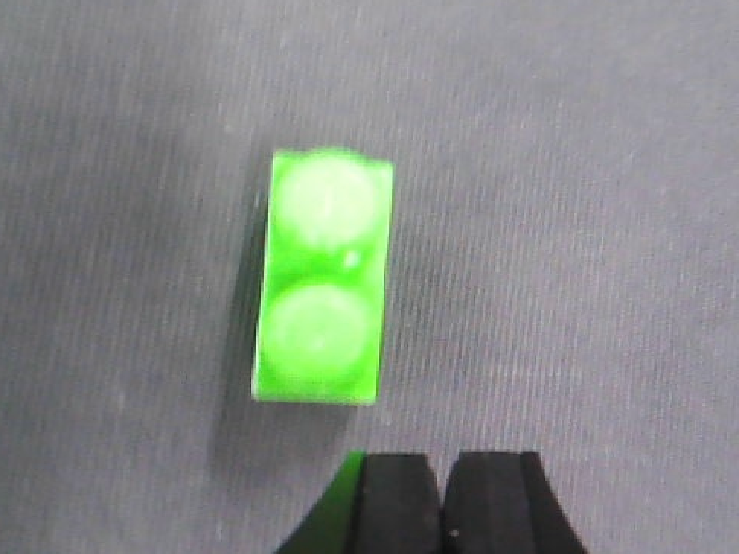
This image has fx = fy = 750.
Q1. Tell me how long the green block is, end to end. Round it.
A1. Around 6 centimetres long.

